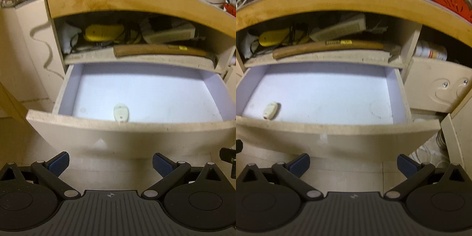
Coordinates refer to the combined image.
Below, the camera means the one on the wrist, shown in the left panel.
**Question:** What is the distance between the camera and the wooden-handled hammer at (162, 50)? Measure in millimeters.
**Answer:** About 289 millimeters.

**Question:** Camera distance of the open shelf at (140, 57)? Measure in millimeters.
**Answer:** About 293 millimeters.

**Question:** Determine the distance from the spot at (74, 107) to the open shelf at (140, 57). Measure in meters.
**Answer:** About 0.200 meters.

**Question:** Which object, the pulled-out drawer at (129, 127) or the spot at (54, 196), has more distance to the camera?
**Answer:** The pulled-out drawer at (129, 127).

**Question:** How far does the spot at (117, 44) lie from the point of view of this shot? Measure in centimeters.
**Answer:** About 31.8 centimeters.

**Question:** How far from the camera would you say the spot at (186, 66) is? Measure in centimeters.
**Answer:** About 29.8 centimeters.

